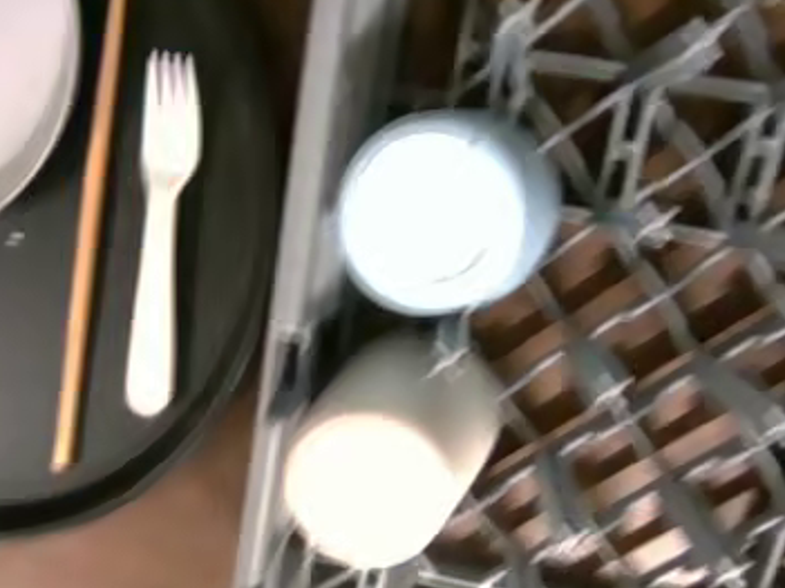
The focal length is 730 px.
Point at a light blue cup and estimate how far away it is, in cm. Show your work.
Position in the image: (448, 206)
Opposite edges: (448, 110), (448, 311)
Apparent span = 311 - 110 = 201 px
Real span ≈ 5.9 cm
Distance = focal length × real span / apparent span = 730 × 5.9 / 201 = 21.4 cm
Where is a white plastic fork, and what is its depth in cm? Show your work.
Position in the image: (171, 99)
Opposite edges: (153, 415), (177, 53)
Apparent span = √((177 - 153)² + (415 - 53)²) = 363 px
Real span ≈ 16.5 cm
Distance = focal length × real span / apparent span = 730 × 16.5 / 363 = 33.2 cm
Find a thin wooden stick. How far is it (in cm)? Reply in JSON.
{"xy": [101, 141], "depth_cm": 32.7}
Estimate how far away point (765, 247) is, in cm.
27.3
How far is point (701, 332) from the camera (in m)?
0.305
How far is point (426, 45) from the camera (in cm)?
29.9
